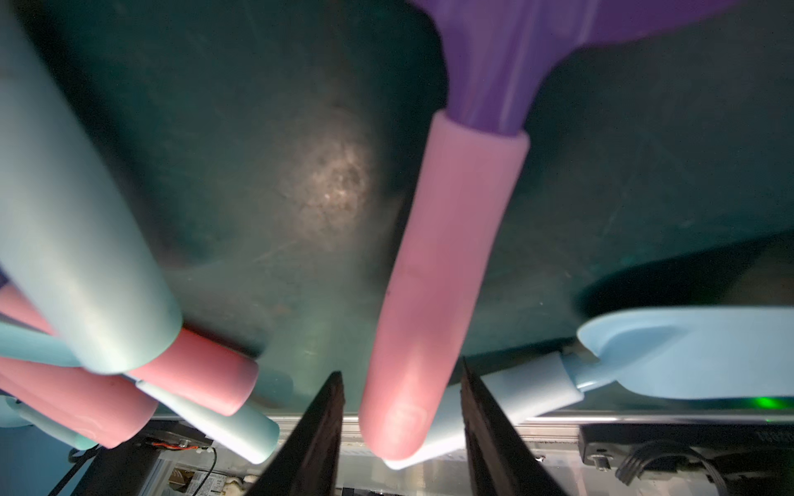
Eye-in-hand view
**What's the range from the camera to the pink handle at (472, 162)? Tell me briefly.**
Roughly 5.0 centimeters from the viewpoint.

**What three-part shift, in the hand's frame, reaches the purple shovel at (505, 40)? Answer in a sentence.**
It's 1.6 centimeters to the right, 9.4 centimeters up and 1.2 centimeters back.

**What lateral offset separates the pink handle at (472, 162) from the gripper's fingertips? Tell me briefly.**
Estimate: 1.3 centimeters to the right.

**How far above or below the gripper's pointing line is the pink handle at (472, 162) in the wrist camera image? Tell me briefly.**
Estimate: 7.6 centimeters up.

